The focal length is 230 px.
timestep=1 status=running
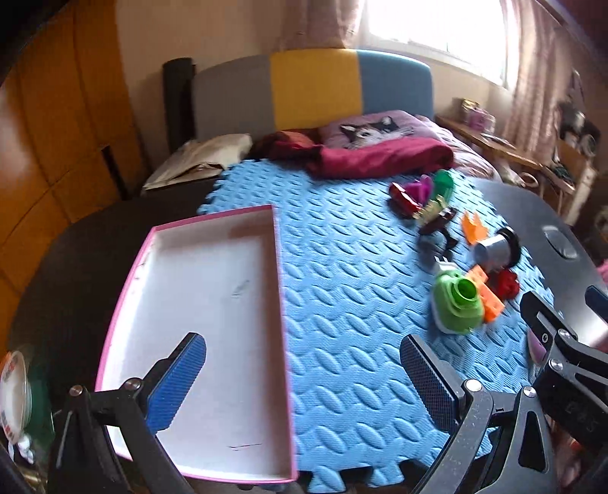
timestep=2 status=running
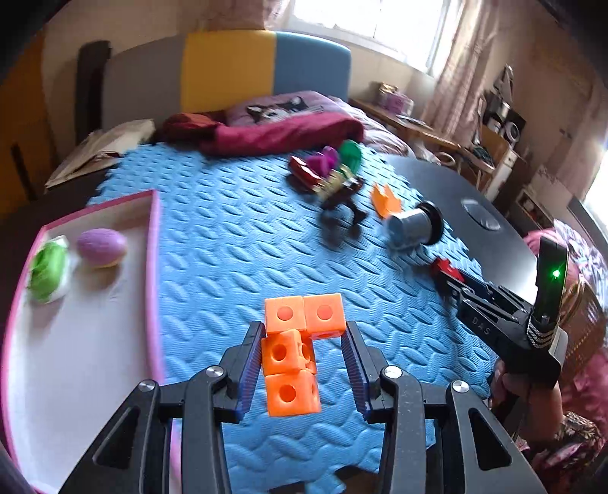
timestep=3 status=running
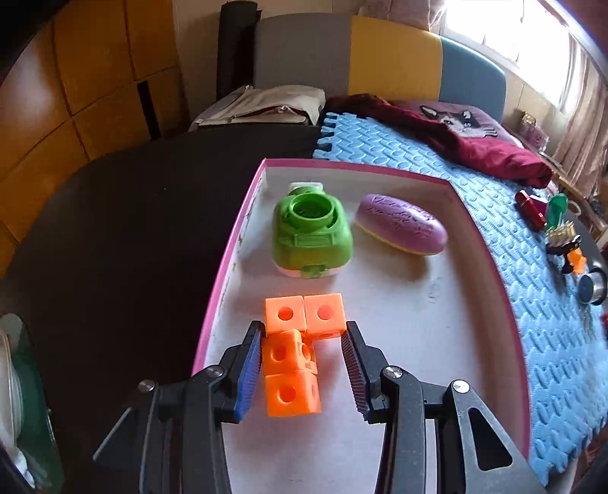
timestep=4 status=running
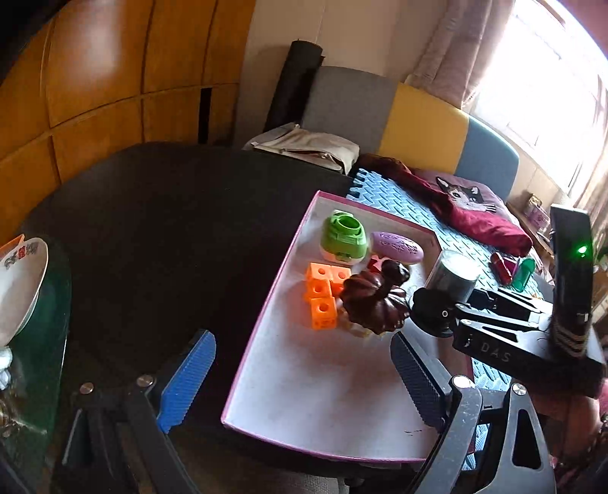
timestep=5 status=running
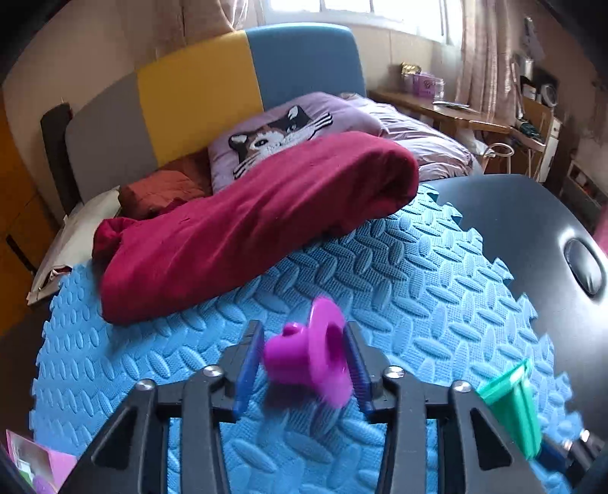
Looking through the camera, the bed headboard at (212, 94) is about 52.6 cm away.
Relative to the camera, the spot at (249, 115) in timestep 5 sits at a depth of 59.5 cm.
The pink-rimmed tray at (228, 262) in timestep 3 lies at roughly 13.5 cm from the camera.
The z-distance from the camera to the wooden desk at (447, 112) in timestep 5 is 57.9 cm.
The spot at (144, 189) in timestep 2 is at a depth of 26.7 cm.
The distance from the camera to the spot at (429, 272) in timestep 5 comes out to 17.1 cm.
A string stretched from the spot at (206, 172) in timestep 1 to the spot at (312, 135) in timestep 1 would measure 50.3 cm.
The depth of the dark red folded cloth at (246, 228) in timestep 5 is 17.0 cm.
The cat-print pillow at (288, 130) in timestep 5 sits 47.0 cm from the camera.
